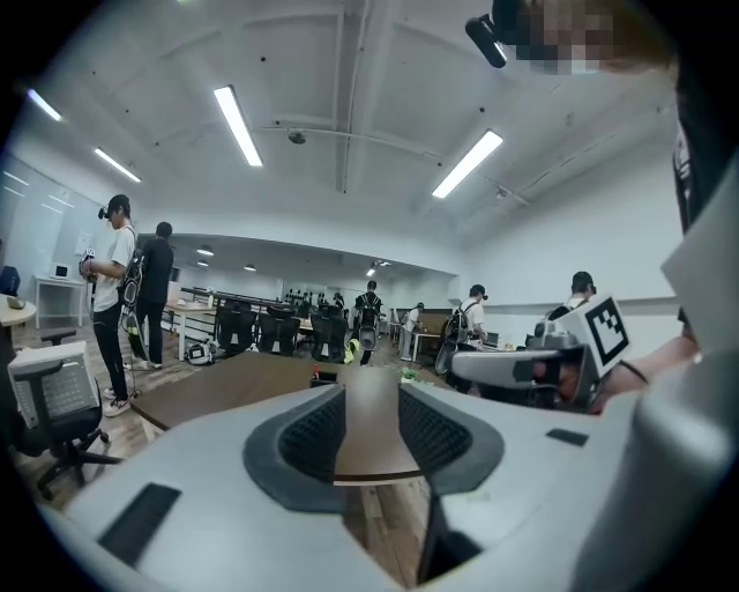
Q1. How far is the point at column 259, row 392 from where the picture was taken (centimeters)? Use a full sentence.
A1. The estimated depth of the point at column 259, row 392 from the camera is 53.0 centimeters.

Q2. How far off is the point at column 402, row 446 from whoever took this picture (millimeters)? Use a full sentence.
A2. The point at column 402, row 446 is at a depth of 386 millimeters.

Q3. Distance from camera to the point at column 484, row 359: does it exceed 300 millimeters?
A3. Nope.

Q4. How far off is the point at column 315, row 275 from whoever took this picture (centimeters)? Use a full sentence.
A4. The z-distance from the camera to the point at column 315, row 275 is 471.7 centimeters.

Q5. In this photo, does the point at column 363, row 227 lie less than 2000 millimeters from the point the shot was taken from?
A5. Nope.

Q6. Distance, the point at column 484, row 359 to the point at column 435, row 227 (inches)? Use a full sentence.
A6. A string stretched from the point at column 484, row 359 to the point at column 435, row 227 would measure 153.5 inches.

